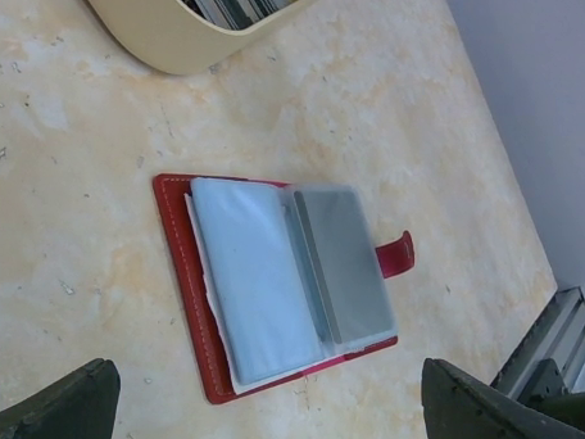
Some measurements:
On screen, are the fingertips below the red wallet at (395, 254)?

Yes.

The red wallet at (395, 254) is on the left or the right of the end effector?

Right!

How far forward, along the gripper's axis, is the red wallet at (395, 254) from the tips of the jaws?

16.4 cm along the approach axis.

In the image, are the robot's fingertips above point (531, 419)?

Yes.

